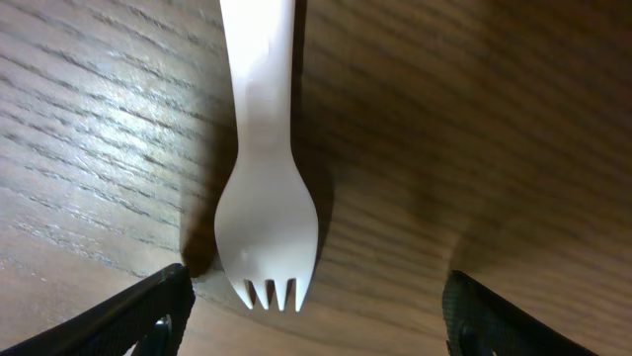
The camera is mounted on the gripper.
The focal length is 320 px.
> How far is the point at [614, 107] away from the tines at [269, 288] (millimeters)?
104 mm
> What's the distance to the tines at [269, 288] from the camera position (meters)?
0.099 m
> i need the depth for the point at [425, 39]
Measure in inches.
2.8 in
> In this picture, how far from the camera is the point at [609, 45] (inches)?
2.8 in
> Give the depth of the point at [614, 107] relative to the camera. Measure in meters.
0.079 m
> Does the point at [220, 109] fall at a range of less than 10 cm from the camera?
yes
